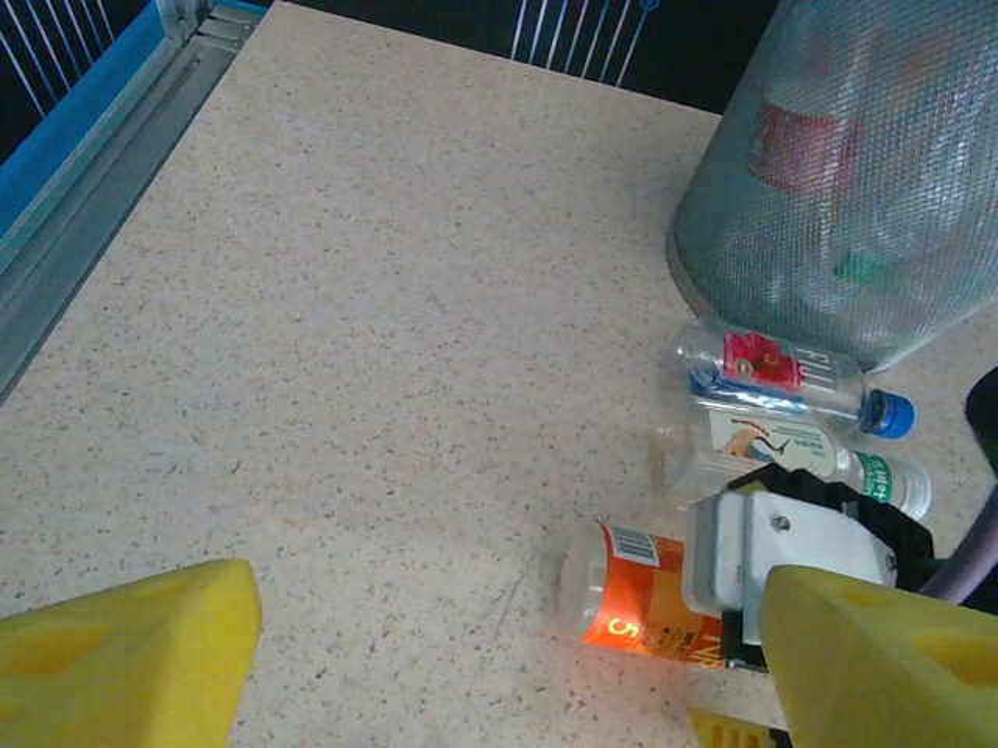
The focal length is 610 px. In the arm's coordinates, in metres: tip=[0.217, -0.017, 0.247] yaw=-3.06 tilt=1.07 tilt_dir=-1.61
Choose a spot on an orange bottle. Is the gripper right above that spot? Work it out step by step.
Orange bottle: pixel (633, 592)
Where the gripper would land: (397, 712)
Error right in the image ≈ 0.099 m
Error up in the image ≈ 0.047 m
Image right, in the arm's axes = (cos(yaw), sin(yaw)) = (cos(-3.06), sin(-3.06)) = (-0.997, -0.082)
Image up, in the arm's axes = (-sin(yaw), cos(yaw)) = (0.082, -0.997)
Move = error right · image right + error up · image up = 0.099 · (-0.997, -0.082) + 0.047 · (0.082, -0.997) = (-0.095, -0.055) m
Target = tip + move = (0.217, -0.017) + (-0.095, -0.055) = (0.122, -0.072) m
Length of the move = √((-0.095)² + (-0.055)²) = 0.110 m
Lined up (within 0.02 m)? 0.110 ≥ 0.02, so no
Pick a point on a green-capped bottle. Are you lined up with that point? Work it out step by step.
Green-capped bottle: pixel (874, 466)
Where the gripper would land: (397, 712)
Error right in the image ≈ 0.265 m
Error up in the image ≈ 0.133 m
Image right, in the arm's axes = (cos(yaw), sin(yaw)) = (cos(-3.06), sin(-3.06)) = (-0.997, -0.082)
Image up, in the arm's axes = (-sin(yaw), cos(yaw)) = (0.082, -0.997)
Move = error right · image right + error up · image up = 0.265 · (-0.997, -0.082) + 0.133 · (0.082, -0.997) = (-0.253, -0.154) m
Target = tip + move = (0.217, -0.017) + (-0.253, -0.154) = (-0.036, -0.171) m
Length of the move = √((-0.253)² + (-0.154)²) = 0.296 m
Lined up (within 0.02 m)? 0.296 ≥ 0.02, so no
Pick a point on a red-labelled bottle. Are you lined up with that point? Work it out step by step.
Red-labelled bottle: pixel (772, 371)
Where the gripper would land: (397, 712)
Error right in the image ≈ 0.208 m
Error up in the image ≈ 0.188 m
Image right, in the arm's axes = (cos(yaw), sin(yaw)) = (cos(-3.06), sin(-3.06)) = (-0.997, -0.082)
Image up, in the arm's axes = (-sin(yaw), cos(yaw)) = (0.082, -0.997)
Move = error right · image right + error up · image up = 0.208 · (-0.997, -0.082) + 0.188 · (0.082, -0.997) = (-0.192, -0.204) m
Target = tip + move = (0.217, -0.017) + (-0.192, -0.204) = (0.025, -0.221) m
Length of the move = √((-0.192)² + (-0.204)²) = 0.280 m
Lined up (within 0.02 m)? 0.280 ≥ 0.02, so no
